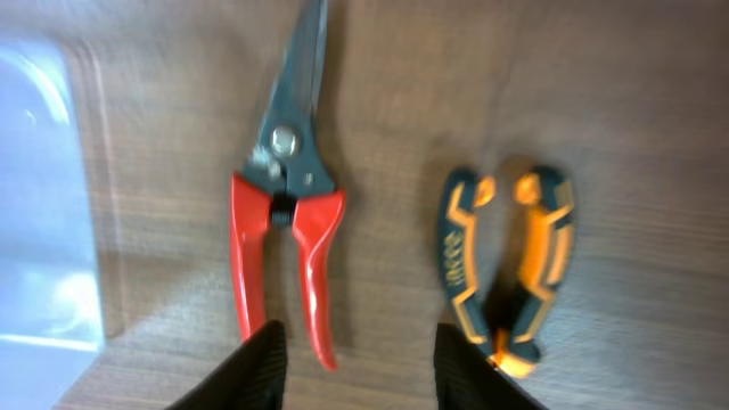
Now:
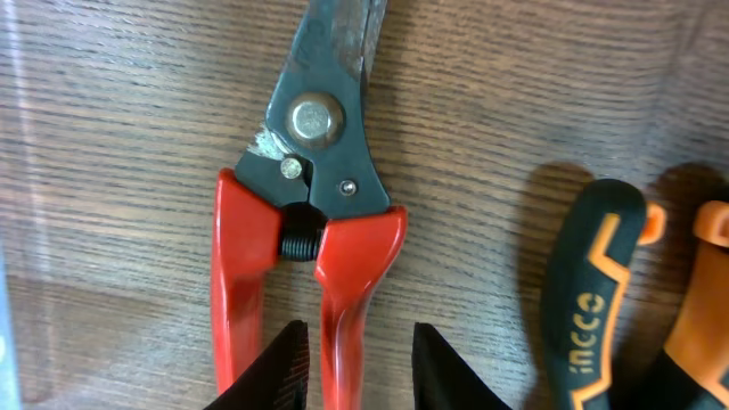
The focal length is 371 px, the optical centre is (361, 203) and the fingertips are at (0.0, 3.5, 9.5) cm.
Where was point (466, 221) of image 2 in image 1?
[386, 199]
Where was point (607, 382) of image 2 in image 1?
[473, 289]
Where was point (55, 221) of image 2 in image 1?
[126, 211]
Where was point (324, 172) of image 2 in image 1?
[294, 171]
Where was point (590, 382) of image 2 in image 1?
[462, 290]
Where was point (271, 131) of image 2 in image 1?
[261, 148]
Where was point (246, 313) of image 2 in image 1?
[253, 262]
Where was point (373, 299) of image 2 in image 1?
[333, 249]
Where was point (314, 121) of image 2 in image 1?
[285, 141]
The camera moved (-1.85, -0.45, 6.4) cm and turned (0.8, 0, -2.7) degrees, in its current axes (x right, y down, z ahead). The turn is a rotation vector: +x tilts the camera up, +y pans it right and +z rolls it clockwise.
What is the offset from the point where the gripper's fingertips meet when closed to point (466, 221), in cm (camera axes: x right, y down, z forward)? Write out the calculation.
Match in image 1: (386, 199)
Lens distortion: small
Without the rotation = (386, 199) rotated by (-0.8, 0, 2.7) degrees = (386, 205)
Parallax in x = 386 - 466 = -80 px
Pixels from centre = 386 - 361 = 25 px
Depth = (focal length · move right - pixels from centre · move ahead) / parallax = (371 · (-1.85) - 25 · 6.4) / (-80) = (-686.35 - 160) / (-80) = -846.35 / (-80) = 10.6 cm
Right of the camera = (x - centre x) · depth / focal length = (466 - 361) · 10.6 / 371 = 3.0 cm
Down from the camera = (y - centre y) · depth / focal length = (221 - 203) · 10.6 / 371 = 0.5 cm
From the fingertips = (right, down, depth) - fingertips = (3.0, 0.5, 10.6) - (0.0, 3.5, 9.5) = (3.0, -3.0, 1.1) cm
Would closing now pinch that exact spot? no
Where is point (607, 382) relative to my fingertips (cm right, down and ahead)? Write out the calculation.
Match in image 1: (473, 289)
Lens distortion: small
Without the rotation = (473, 289) rotated by (-0.8, 0, 2.7) degrees = (469, 300)
Parallax in x = 469 - 607 = -138 px
Pixels from centre = 469 - 361 = 108 px
Depth = (focal length · move right - pixels from centre · move ahead) / parallax = (371 · (-1.85) - 108 · 6.4) / (-138) = (-686.35 - 691.2) / (-138) = -1377.55 / (-138) = 10.0 cm
Right of the camera = (x - centre x) · depth / focal length = (607 - 361) · 10.0 / 371 = 6.6 cm
Down from the camera = (y - centre y) · depth / focal length = (382 - 203) · 10.0 / 371 = 4.8 cm
From the fingertips = (right, down, depth) - fingertips = (6.6, 4.8, 10.0) - (0.0, 3.5, 9.5) = (6.6, 1.3, 0.5) cm
Would closing now pinch that exact spot? no
